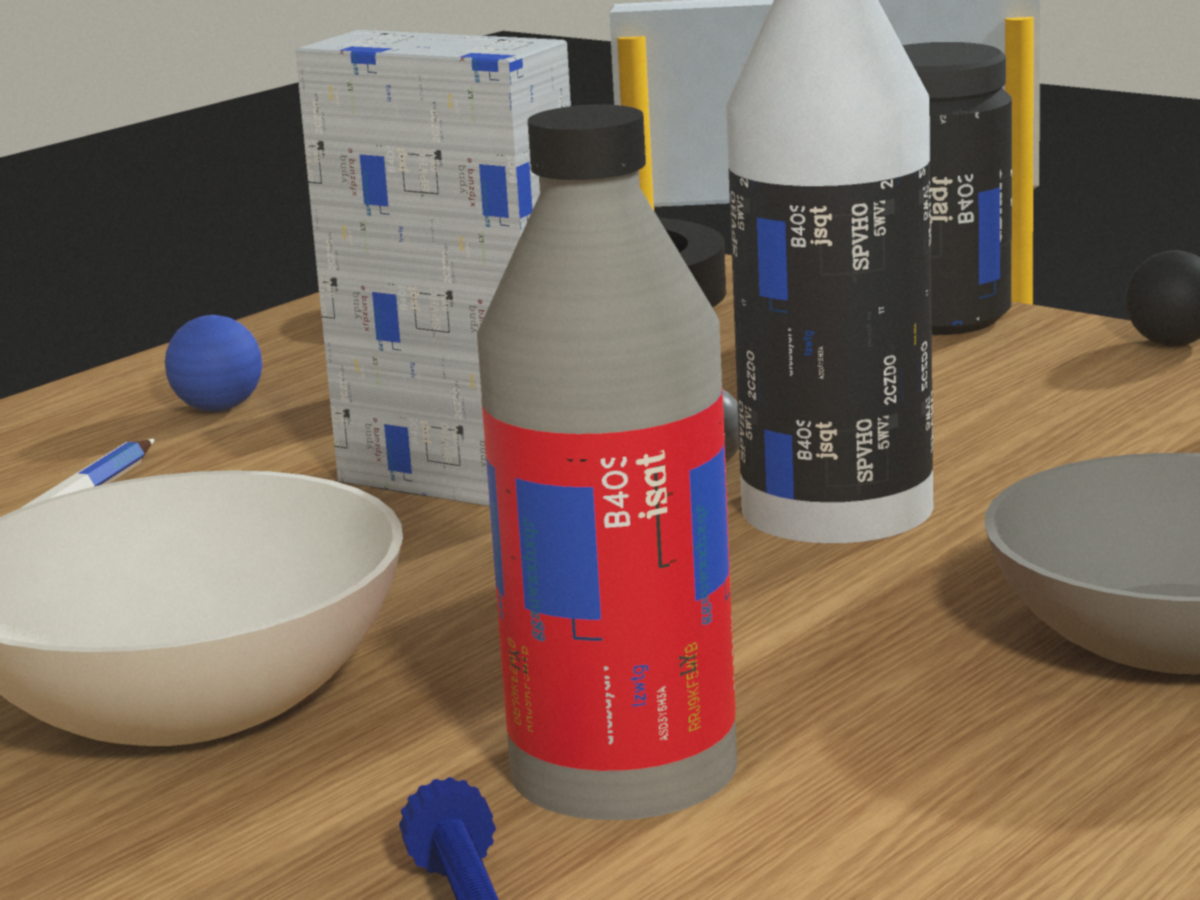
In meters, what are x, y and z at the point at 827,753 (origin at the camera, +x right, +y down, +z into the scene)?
(0.064, 0.086, 0.689)

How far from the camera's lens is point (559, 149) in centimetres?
61.5

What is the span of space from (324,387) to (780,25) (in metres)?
0.314

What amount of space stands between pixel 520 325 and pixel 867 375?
0.728 ft

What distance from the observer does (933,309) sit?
3.419 feet

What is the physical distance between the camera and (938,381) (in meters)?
0.993

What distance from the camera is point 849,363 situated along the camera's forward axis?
814 mm

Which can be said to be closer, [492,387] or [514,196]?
[492,387]

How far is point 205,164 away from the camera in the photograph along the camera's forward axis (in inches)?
224.88

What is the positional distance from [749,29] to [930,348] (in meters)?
1.600

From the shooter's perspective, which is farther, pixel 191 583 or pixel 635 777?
pixel 191 583

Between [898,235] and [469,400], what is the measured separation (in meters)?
0.170

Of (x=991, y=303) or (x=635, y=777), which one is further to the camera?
(x=991, y=303)

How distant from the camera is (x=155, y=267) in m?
4.855

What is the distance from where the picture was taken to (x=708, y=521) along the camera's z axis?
645mm

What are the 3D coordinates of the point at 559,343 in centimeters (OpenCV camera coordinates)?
(-1.0, -2.7, 61.7)

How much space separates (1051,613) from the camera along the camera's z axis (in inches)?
28.08
